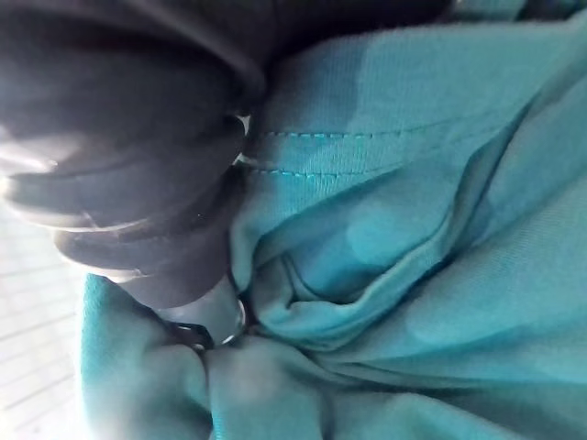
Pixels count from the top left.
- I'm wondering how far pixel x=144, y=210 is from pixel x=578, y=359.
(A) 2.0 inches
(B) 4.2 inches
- B
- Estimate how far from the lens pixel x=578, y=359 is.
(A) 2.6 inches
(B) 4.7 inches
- A
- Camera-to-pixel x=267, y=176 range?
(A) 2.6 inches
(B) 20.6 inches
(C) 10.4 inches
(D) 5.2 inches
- A
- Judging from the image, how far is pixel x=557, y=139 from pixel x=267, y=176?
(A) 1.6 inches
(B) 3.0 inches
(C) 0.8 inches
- B
